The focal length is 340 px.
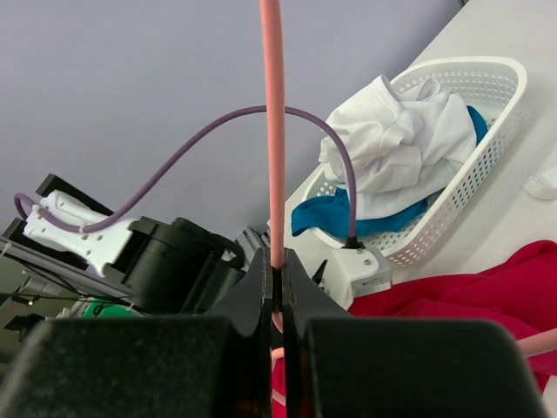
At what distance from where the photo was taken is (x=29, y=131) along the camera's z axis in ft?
1.874

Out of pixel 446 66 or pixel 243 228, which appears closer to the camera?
pixel 446 66

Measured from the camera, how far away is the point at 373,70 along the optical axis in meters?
0.774

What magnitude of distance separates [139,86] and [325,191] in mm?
383

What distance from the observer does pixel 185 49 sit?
0.607 meters

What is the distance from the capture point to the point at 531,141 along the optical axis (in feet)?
1.554

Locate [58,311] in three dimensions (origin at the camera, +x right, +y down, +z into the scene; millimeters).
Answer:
(-843, 372, 1273)

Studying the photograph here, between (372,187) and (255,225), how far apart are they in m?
0.428

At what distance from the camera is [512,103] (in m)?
0.424

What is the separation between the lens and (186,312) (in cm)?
28.1

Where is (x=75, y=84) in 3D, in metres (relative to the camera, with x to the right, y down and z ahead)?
(-0.348, -0.215, 0.567)

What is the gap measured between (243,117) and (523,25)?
53.6 centimetres

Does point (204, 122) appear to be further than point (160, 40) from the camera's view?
Yes

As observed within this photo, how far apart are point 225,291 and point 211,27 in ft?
1.720

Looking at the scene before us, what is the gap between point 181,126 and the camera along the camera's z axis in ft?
2.184

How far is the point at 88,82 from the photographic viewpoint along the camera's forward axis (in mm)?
573

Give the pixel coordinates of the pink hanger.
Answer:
[272, 131]

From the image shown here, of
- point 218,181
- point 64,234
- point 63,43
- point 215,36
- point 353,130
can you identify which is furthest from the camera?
point 218,181
